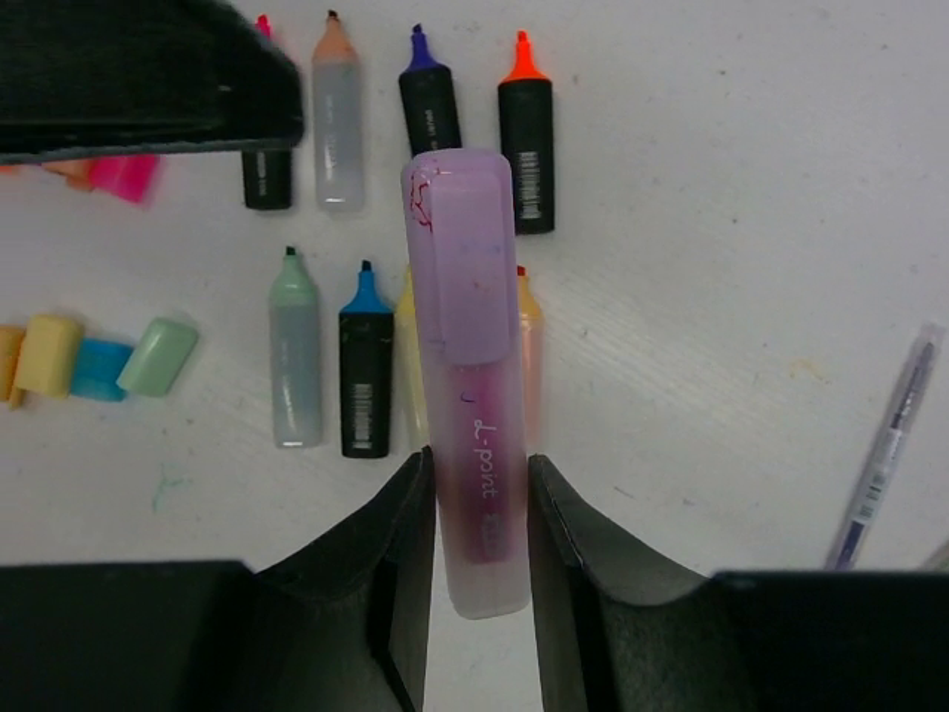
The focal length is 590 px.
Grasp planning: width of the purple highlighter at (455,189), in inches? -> Approximately 0.9 inches
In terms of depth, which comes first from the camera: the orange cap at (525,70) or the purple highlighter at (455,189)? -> The purple highlighter
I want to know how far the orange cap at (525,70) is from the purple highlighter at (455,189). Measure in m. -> Approximately 0.202 meters
